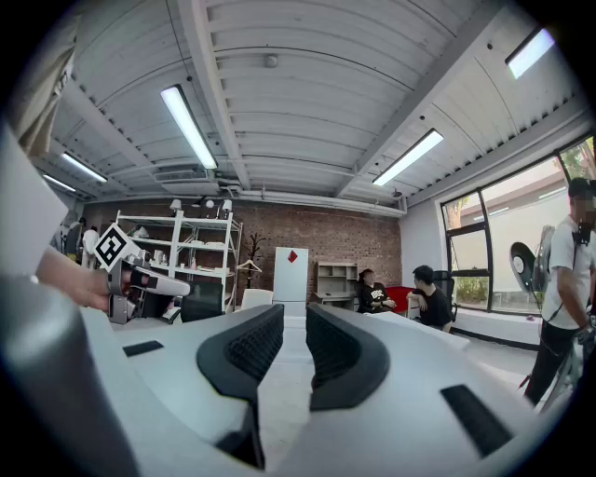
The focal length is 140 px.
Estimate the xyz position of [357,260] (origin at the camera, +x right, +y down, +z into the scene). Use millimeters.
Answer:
(1344, 568, 3061)

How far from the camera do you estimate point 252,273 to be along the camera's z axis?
8.936 feet

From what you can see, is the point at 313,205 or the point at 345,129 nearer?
the point at 345,129

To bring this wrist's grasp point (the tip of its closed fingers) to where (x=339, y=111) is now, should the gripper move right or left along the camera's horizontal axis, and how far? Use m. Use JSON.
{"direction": "right", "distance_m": 0.477}

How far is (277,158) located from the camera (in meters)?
2.184

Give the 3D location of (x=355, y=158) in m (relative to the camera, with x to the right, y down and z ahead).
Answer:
(0.928, -1.255, 2.044)

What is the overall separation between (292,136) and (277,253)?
1767 millimetres

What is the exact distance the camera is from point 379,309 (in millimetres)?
1788

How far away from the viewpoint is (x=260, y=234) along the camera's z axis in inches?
114.41

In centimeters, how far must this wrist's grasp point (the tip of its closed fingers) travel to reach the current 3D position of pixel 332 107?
191.0

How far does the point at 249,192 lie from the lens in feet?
8.631

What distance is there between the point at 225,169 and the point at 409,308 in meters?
3.817

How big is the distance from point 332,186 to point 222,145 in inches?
91.26

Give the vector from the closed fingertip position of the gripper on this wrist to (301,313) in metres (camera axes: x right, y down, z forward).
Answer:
(0.053, 1.212, 2.008)

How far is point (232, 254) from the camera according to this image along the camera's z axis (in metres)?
2.709

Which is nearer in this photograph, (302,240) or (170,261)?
(170,261)

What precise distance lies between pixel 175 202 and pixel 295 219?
2.510 m

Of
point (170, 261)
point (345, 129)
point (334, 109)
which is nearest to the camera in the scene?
point (334, 109)

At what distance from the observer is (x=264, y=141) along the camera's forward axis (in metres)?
1.805

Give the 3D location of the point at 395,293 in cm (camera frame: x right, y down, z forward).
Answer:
(208.6, 123.7, 256.2)

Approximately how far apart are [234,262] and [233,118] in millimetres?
2451

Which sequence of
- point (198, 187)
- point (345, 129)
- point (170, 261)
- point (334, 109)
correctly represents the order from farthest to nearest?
1. point (198, 187)
2. point (170, 261)
3. point (345, 129)
4. point (334, 109)

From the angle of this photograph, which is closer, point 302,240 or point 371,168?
point 371,168

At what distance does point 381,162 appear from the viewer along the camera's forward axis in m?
2.019

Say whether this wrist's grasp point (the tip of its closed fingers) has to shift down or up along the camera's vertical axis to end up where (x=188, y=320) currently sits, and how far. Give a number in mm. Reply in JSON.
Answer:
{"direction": "down", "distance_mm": 998}

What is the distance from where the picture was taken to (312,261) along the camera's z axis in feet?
9.624

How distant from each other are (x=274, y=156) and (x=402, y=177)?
8.136 ft
